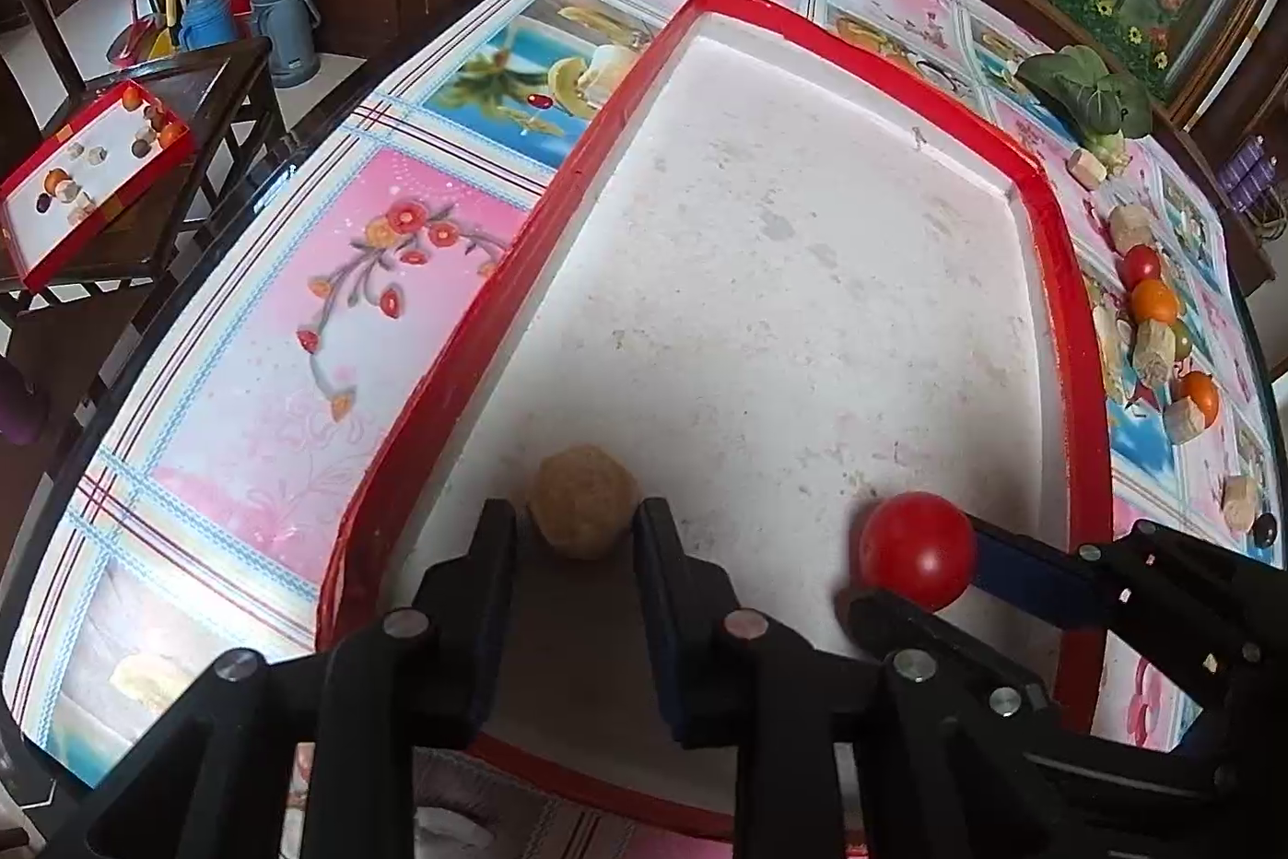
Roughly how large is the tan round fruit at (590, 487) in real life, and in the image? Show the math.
True size ≈ 2.3 cm
Edge pixels: (546, 543), (615, 457)
Size in pixels = √((615 − 546)² + (543 − 457)²) = 110 px
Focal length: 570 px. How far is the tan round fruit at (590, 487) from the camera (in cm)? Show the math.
Distance from the camera = focal length × true size ÷ size in pixels = 570 × 2.3 ÷ 110 = 11.9 cm
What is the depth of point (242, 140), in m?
0.679
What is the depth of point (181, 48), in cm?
102.3
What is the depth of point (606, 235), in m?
0.169
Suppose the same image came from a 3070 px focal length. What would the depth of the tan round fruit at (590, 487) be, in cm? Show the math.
Distance from the camera = focal length × true size ÷ size in pixels = 3070 × 2.3 ÷ 110 = 64.2 cm
